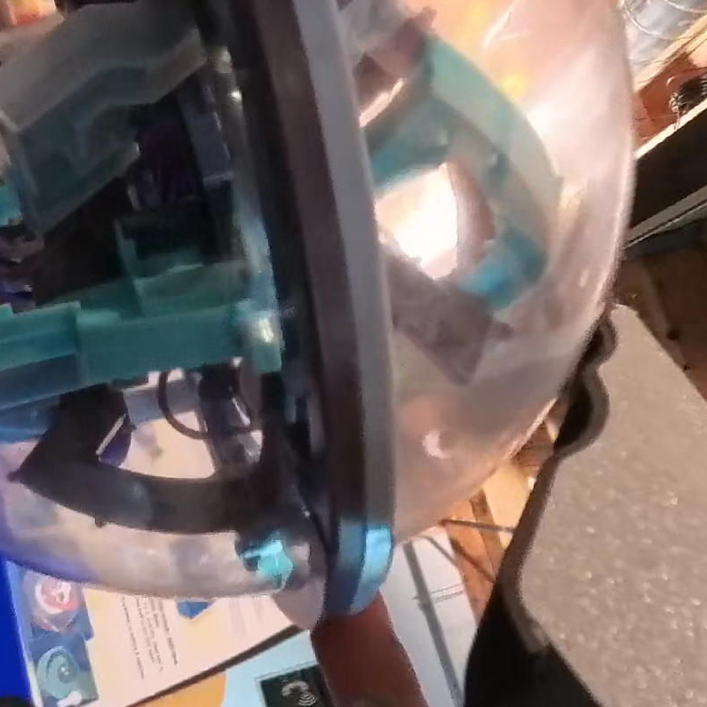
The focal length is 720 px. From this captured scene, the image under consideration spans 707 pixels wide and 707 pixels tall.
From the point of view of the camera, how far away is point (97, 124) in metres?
0.079

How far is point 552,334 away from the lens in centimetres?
10.5

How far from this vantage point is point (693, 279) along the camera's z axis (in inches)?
140.28

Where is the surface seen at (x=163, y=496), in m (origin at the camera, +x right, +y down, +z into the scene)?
(-0.026, 0.019, 0.091)

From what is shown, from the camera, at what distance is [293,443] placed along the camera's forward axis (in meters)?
0.085

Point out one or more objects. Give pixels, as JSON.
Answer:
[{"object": "clear maze ball", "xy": [165, 124]}]

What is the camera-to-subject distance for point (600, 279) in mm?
109

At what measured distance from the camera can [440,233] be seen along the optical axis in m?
0.091

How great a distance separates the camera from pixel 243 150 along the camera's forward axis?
7.6 centimetres

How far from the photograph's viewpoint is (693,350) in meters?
3.493
